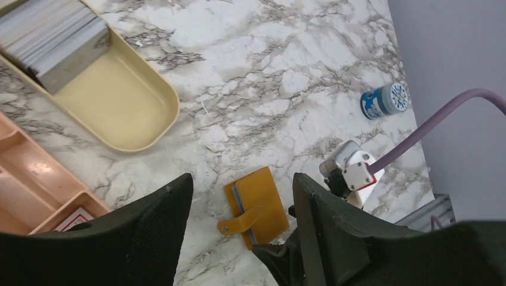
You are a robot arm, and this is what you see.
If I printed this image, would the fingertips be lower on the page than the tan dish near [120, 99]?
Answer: yes
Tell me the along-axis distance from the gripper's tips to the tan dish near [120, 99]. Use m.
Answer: 0.170 m
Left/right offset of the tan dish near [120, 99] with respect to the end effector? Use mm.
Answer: 160 mm to the left
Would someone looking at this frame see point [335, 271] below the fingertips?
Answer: yes
